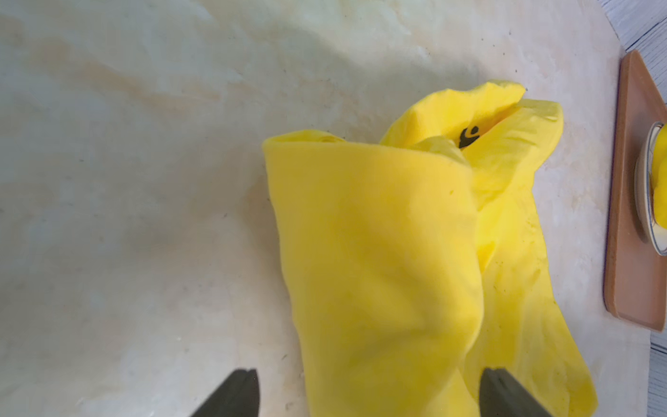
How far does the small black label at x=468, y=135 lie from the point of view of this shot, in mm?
The depth is 215 millimetres.
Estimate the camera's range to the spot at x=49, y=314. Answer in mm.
Somewhere near 120 millimetres.
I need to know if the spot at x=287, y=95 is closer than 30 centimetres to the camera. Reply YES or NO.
YES
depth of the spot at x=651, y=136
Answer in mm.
Roughly 441 millimetres from the viewpoint.
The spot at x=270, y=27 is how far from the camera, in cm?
15.7 centimetres or so.
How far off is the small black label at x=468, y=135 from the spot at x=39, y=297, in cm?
23.0 centimetres or so.
